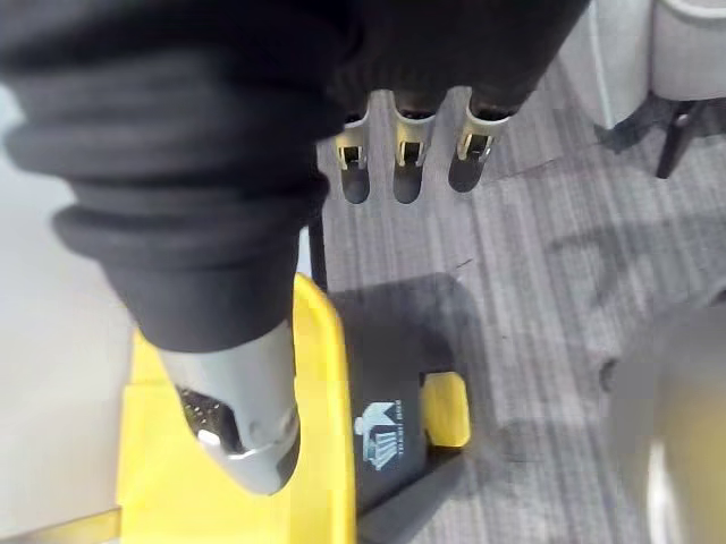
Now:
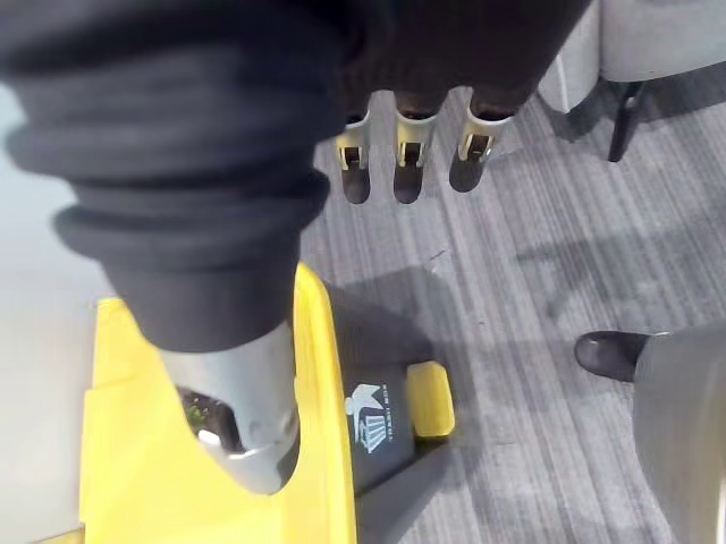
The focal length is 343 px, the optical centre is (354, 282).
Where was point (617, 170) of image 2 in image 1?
[664, 187]
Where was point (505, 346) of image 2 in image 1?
[528, 362]
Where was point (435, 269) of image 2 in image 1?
[460, 277]
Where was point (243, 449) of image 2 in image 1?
on the gripper
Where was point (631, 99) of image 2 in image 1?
[683, 116]
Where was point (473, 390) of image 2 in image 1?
[491, 404]
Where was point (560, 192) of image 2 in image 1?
[600, 206]
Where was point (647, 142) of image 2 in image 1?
[700, 158]
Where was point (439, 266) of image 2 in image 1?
[465, 275]
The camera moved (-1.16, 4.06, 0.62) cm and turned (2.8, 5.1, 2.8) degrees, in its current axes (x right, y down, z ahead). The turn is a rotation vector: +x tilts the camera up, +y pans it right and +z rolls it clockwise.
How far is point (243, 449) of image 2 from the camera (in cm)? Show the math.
Same point in image 1: it moves with the camera, so can't triangulate
Depth by eye ~ 6.8 cm
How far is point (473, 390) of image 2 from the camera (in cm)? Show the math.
Same point in image 1: (491, 404)
Lens distortion: small
Corrected for the turn = (491, 404) rotated by (-2.8, -5.1, -2.8) degrees = (465, 413)
Shift in y = 413 - 390 = 23 px
Pixels from centre = 413 - 282 = 131 px
Depth = (focal length * move down - pixels from centre * move ahead) / shift = (343 * 4.06 - 131 * 0.62) / 23 = (1392.58 - 81.22) / 23 = 1311.36 / 23 = 57.0 cm
